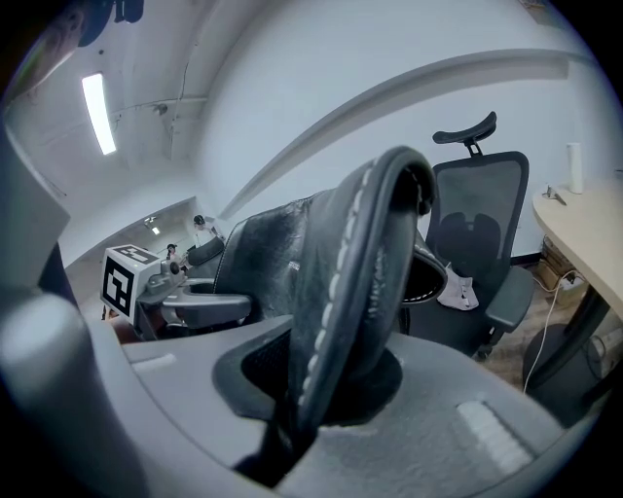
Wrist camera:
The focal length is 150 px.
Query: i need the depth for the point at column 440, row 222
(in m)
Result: Roughly 0.594 metres from the viewpoint.
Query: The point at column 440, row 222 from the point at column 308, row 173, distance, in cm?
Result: I get 108.5 centimetres.
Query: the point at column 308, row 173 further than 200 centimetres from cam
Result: No
